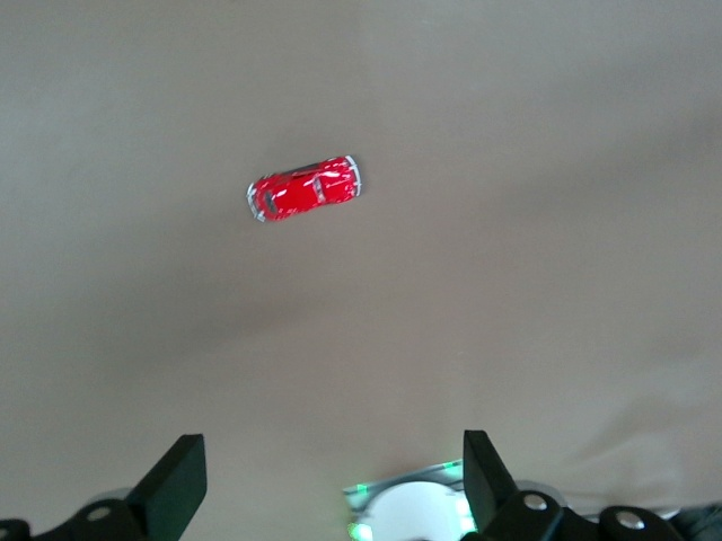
> The car - right of the hand or not?
no
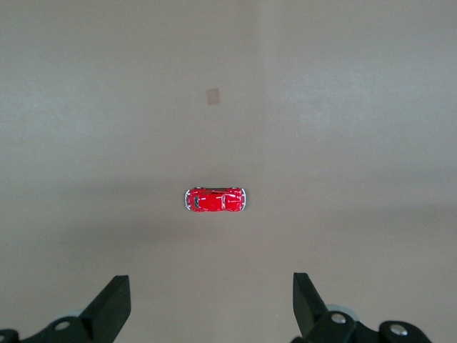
> The car - right of the hand or not?
no
